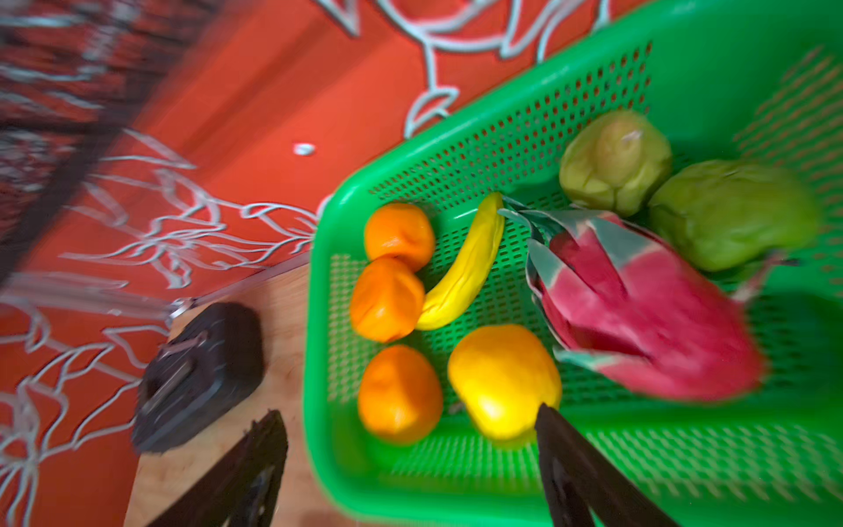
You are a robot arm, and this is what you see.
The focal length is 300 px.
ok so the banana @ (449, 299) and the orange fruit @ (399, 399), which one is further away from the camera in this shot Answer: The banana
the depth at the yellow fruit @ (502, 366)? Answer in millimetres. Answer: Approximately 197 mm
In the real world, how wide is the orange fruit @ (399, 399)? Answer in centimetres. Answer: Approximately 7 cm
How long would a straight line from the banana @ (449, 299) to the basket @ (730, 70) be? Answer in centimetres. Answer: Approximately 25 cm
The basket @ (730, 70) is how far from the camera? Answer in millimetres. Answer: Approximately 197 mm
